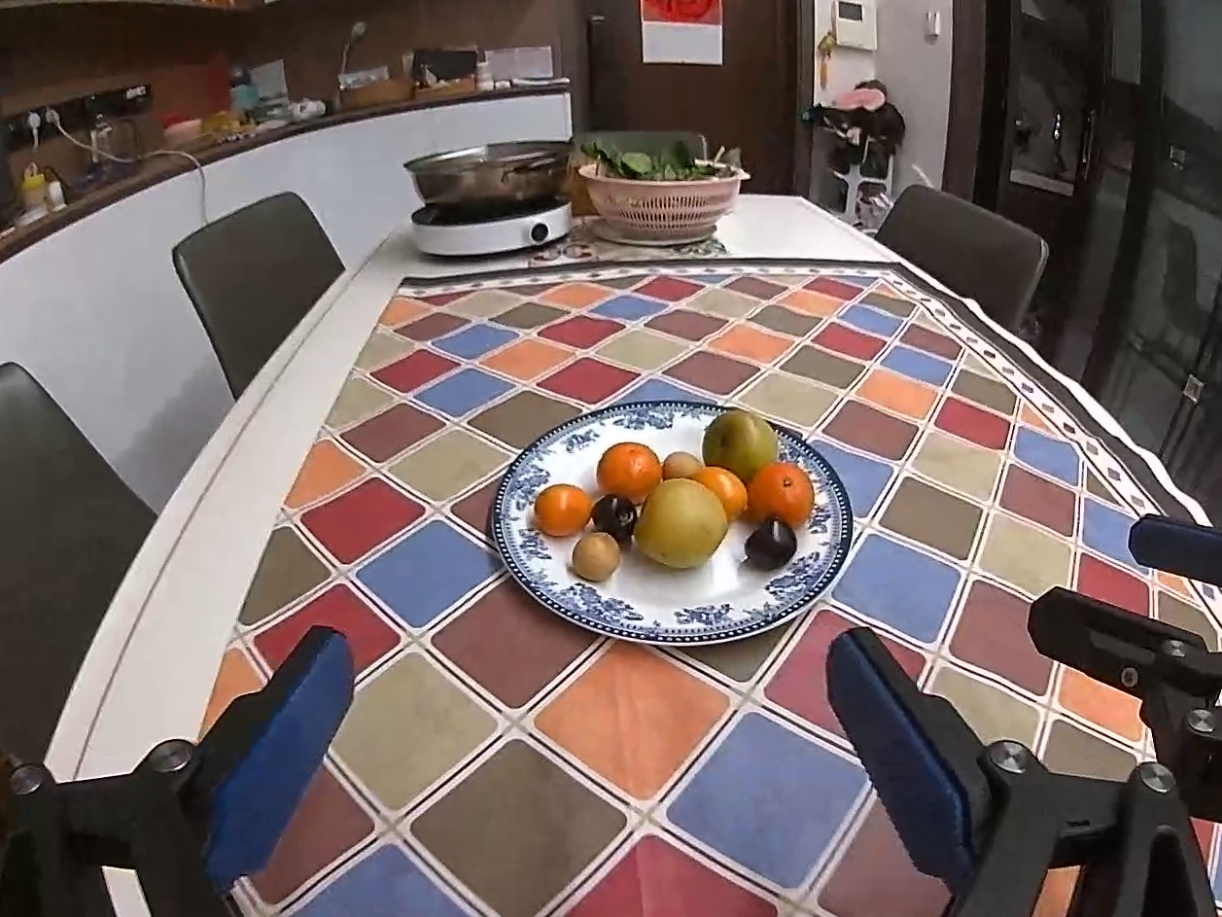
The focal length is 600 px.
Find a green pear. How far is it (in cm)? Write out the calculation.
Position in the image: (739, 440)
Edge pixels: (706, 428), (774, 459)
Size in the image = sqrt((774 - 706)**2 + (459 - 428)**2) = 75 px
Real size ~ 4.7 cm
Distance = focal length * real size / size in the image = 600 * 4.7 / 75 = 37.6 cm
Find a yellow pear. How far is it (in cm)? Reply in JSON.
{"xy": [680, 522], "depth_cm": 30.3}
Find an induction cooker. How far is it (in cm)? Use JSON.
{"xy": [496, 219], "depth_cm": 77.0}
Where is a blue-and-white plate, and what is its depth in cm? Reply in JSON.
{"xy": [792, 583], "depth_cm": 30.2}
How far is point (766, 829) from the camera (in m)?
0.206
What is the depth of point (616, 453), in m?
0.360
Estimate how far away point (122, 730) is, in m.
0.234
